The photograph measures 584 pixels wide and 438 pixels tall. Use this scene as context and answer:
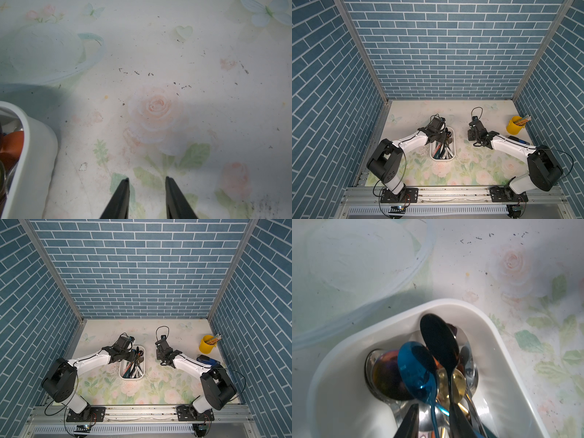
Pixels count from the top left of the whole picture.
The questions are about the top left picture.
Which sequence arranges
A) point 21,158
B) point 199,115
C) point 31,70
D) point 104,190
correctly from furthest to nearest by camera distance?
point 31,70
point 199,115
point 104,190
point 21,158

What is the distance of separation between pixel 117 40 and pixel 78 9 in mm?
120

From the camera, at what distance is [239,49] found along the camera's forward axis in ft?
0.807

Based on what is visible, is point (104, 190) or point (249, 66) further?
point (249, 66)

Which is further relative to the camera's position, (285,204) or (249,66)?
(249,66)

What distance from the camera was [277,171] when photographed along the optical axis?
18.3cm

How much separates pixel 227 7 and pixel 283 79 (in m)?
0.181

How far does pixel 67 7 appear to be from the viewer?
274mm

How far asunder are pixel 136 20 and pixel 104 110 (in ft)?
0.631

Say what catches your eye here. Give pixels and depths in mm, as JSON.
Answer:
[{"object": "box", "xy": [29, 128], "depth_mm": 127}]

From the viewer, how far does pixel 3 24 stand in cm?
25.9

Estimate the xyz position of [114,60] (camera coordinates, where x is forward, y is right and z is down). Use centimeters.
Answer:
(23.4, -5.9, -8.7)

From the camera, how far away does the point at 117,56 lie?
237 mm

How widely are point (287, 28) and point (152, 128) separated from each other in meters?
0.340

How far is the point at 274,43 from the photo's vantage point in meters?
0.252

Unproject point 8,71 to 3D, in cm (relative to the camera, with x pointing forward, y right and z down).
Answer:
(22.5, -25.6, -6.7)

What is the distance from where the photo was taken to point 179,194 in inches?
2.84

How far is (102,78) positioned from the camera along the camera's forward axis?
0.222m
